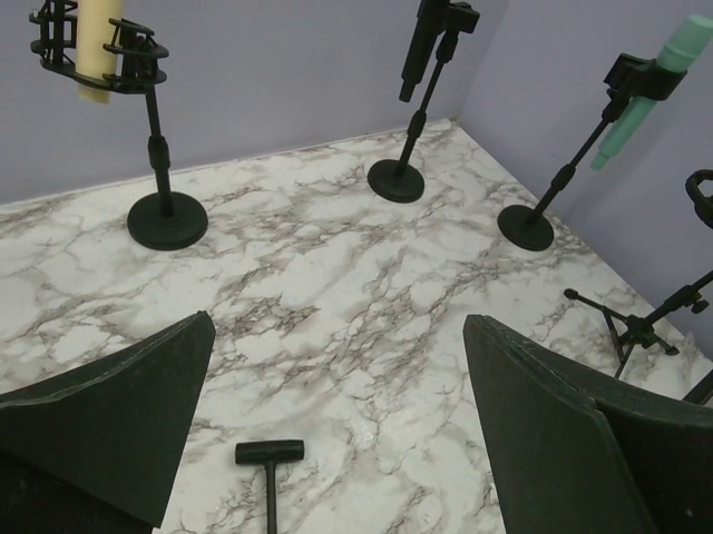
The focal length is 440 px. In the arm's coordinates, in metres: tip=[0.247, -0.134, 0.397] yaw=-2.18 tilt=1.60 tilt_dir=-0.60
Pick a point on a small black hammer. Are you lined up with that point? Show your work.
Small black hammer: pixel (267, 458)
Where the gripper would land if lowered vertically: below the image
Gap right in the image ≈ -0.010 m
Gap up in the image ≈ 0.071 m
Image right, in the arm's axes = (cos(yaw), sin(yaw)) = (cos(-2.18), sin(-2.18)) = (-0.572, -0.820)
Image up, in the arm's axes = (-sin(yaw), cos(yaw)) = (0.820, -0.572)
Move = gap right × image right + gap up × image up = -0.010 × (-0.572, -0.820) + 0.071 × (0.820, -0.572) = (0.064, -0.032) m
Goal = tip + move = (0.247, -0.134) + (0.064, -0.032) = (0.311, -0.166) m
Distance to move = √(0.064² + (-0.032)²) = 0.072 m
Lined up (within 0.02 m)? 0.072 ≥ 0.02, so no
